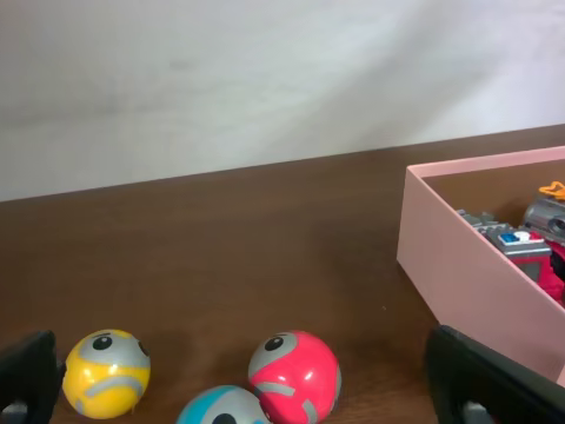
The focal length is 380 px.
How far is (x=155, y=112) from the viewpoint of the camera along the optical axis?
1.848 feet

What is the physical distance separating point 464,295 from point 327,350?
0.11 m

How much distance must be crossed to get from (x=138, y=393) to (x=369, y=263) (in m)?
0.25

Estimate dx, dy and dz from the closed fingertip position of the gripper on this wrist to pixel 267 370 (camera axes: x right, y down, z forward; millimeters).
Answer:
(1, 62, 136)

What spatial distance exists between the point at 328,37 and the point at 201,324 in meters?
0.44

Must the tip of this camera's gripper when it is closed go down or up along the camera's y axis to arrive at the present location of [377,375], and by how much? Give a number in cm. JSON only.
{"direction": "down", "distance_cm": 8.4}

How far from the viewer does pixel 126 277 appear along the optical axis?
15.61 inches

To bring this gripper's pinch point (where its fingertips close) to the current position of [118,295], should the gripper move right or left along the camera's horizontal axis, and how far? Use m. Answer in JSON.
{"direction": "left", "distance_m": 0.156}

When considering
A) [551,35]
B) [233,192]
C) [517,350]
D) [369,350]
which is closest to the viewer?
[517,350]

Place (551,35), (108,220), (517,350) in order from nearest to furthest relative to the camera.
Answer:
(517,350) → (108,220) → (551,35)

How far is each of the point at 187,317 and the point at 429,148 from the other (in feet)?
1.58

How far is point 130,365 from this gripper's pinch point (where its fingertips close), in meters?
0.19

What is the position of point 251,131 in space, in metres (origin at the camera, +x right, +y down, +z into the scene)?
(-0.051, -0.127, 0.604)

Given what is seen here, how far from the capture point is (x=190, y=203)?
1.756ft

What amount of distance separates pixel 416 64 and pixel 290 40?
199 mm

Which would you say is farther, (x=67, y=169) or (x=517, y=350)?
(x=67, y=169)

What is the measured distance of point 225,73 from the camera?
0.56 meters

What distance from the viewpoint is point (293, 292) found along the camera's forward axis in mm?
364

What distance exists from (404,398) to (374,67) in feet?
1.56

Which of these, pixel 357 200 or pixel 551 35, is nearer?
pixel 357 200

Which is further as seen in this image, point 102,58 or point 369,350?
point 102,58

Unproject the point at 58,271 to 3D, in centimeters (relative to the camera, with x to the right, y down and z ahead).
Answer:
(-25.7, 6.8, 41.3)

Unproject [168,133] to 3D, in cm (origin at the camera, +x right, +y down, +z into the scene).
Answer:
(-17.7, -12.2, 58.1)

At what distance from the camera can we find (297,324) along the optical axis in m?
0.33

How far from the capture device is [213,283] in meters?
0.38

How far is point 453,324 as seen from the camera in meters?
0.30

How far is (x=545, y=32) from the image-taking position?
2.008ft
